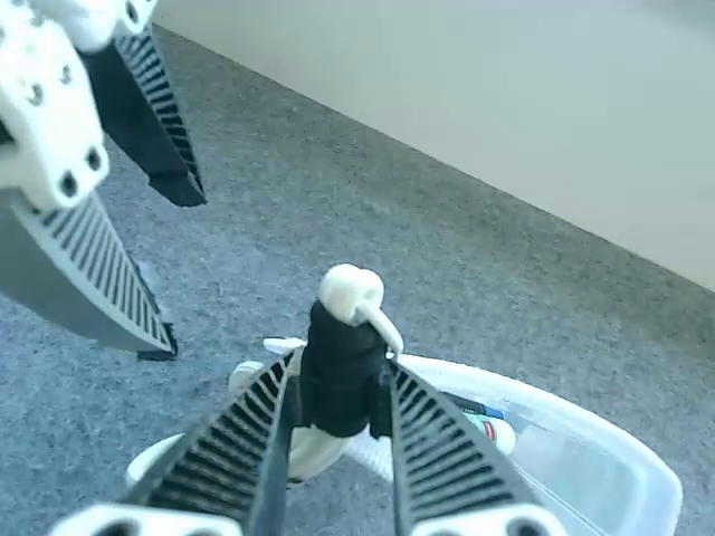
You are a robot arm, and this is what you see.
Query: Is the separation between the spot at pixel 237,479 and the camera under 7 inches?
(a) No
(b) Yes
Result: (b) Yes
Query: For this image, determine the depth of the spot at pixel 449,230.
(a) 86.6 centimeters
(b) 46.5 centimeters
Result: (b) 46.5 centimeters
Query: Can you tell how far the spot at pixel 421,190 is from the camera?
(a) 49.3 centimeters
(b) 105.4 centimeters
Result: (a) 49.3 centimeters
